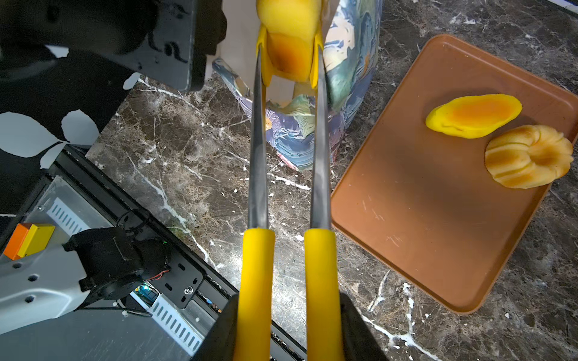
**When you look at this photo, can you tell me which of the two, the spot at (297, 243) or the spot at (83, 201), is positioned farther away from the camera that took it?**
spot at (83, 201)

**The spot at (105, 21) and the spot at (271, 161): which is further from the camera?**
spot at (271, 161)

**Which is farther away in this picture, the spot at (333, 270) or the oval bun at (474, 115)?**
oval bun at (474, 115)

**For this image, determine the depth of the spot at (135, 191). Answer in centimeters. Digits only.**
40.6

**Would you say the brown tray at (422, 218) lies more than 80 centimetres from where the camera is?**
no

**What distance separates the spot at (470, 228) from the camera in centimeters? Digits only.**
32.7

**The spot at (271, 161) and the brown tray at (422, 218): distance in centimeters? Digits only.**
27.5

